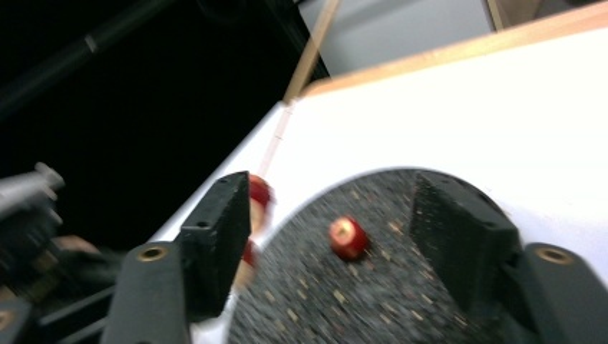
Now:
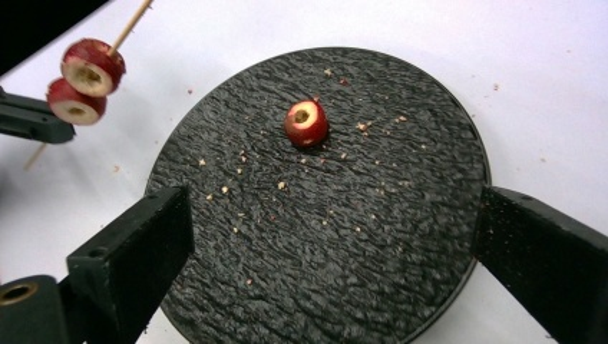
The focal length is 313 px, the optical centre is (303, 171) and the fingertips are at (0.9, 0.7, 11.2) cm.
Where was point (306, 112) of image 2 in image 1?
[345, 229]
